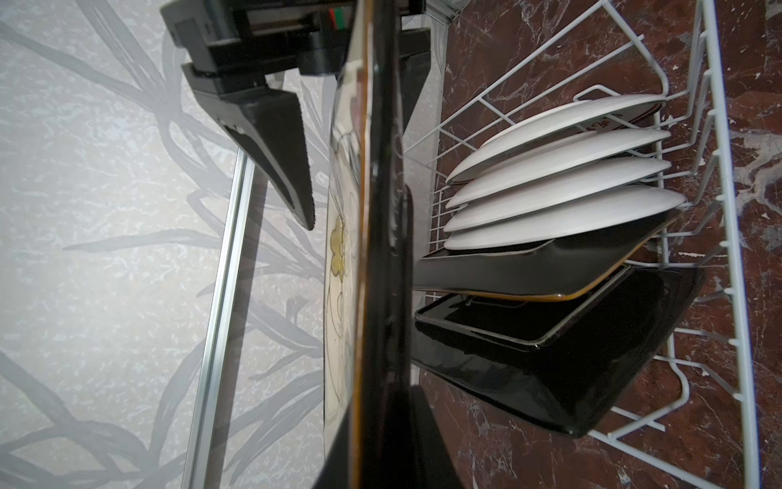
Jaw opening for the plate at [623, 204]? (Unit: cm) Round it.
2 centimetres or so.
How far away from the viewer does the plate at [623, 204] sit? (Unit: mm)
About 183 millimetres.
